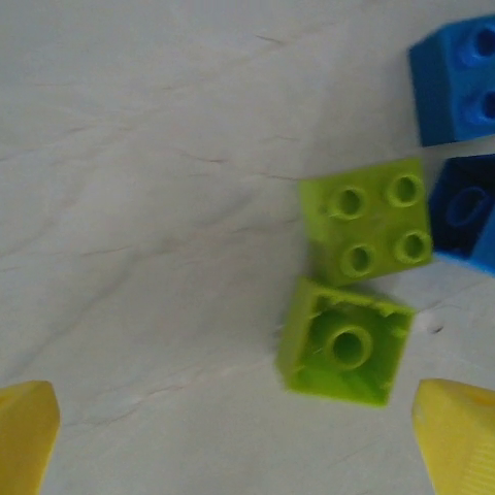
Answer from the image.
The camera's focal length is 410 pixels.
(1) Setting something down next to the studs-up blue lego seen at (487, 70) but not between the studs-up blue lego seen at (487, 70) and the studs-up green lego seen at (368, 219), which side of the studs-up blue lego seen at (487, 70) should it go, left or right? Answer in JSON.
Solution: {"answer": "right"}
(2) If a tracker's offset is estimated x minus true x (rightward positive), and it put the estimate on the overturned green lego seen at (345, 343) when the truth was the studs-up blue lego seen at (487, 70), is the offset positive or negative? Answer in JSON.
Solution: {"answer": "negative"}
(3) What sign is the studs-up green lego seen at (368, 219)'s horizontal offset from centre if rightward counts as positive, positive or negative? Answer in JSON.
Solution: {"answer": "positive"}
